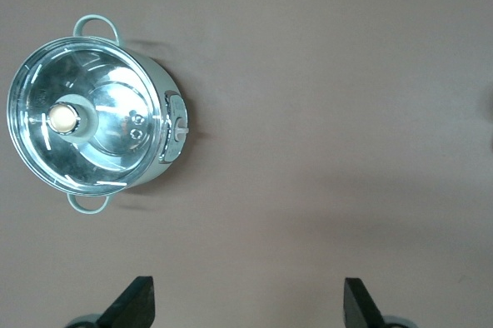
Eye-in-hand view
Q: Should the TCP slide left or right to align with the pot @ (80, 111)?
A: left
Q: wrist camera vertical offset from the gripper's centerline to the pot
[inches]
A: up: 4.8
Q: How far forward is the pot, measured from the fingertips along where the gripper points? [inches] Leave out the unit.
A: 11.4
